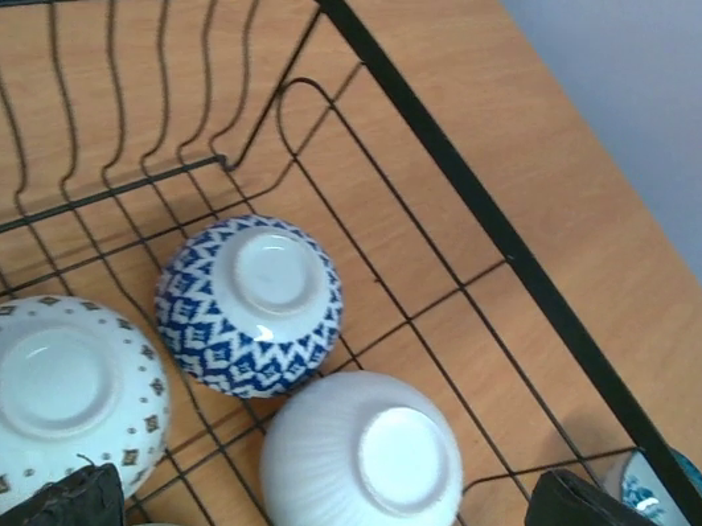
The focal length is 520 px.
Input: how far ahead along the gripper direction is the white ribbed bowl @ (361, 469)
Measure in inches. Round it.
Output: About 5 inches along the axis.
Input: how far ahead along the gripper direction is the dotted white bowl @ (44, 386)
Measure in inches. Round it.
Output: About 4 inches along the axis.
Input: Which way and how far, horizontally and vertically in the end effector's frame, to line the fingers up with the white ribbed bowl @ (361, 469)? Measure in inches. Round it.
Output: You'd move 1 inch right and 4 inches down.
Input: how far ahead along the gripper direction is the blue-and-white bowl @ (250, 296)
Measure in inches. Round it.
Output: About 7 inches along the axis.
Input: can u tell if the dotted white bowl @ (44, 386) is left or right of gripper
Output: Left.
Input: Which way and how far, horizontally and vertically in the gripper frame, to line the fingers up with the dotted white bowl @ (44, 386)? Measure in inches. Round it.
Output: Shift 5 inches left and 2 inches down.
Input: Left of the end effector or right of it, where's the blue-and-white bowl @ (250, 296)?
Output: Left, judging by the image.
